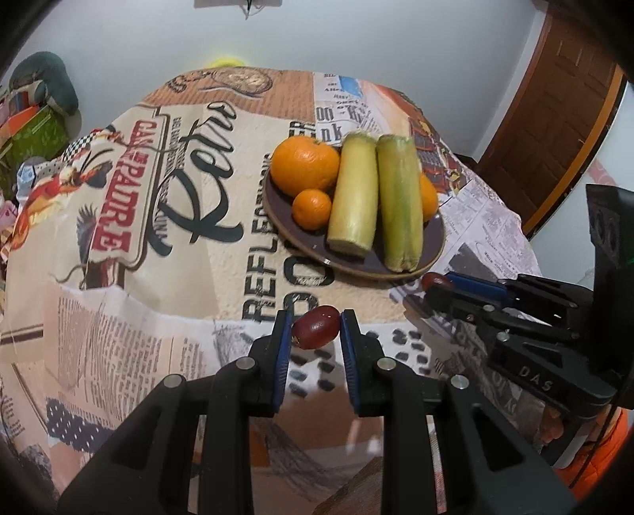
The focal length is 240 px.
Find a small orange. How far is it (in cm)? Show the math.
Position in the image: (311, 206)
Edges: (311, 189), (311, 230)
Size in the image = 230 - 189 = 41 px
True size ~ 3.4 cm
Distance = focal length * true size / size in the image = 240 * 3.4 / 41 = 19.9 cm
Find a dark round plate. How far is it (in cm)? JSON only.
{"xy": [278, 204], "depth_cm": 21.3}
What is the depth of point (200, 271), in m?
0.173
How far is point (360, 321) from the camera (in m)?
0.175
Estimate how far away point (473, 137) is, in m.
1.665
